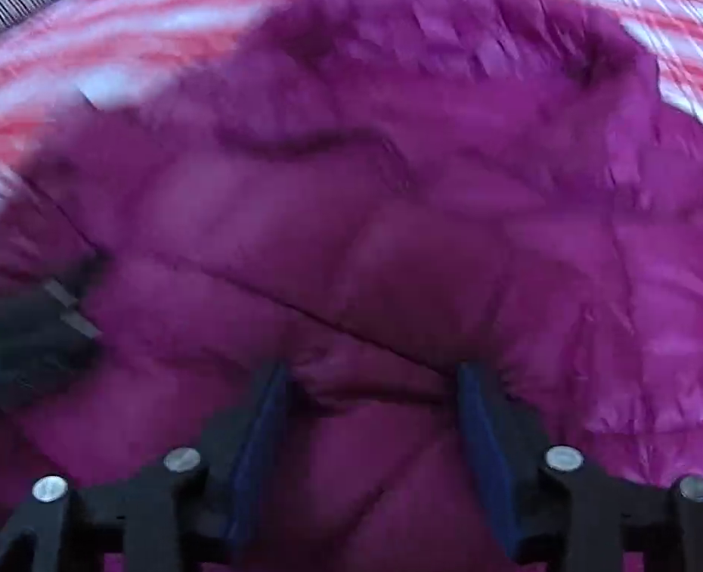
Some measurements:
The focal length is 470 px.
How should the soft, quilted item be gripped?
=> Pinch a fold gently, avoid snagging
Give an estimate of the distance between the point at x=359, y=377 and the jacket located at x=534, y=232. No need to be exact.
=> 8 centimeters.
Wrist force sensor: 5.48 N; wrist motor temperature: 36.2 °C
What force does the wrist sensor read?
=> 5.48 N
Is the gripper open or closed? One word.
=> Open
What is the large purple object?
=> A quilted puffer jacket
Is the point at x=365, y=247 more in the foreground than the point at x=608, y=330?
=> No.
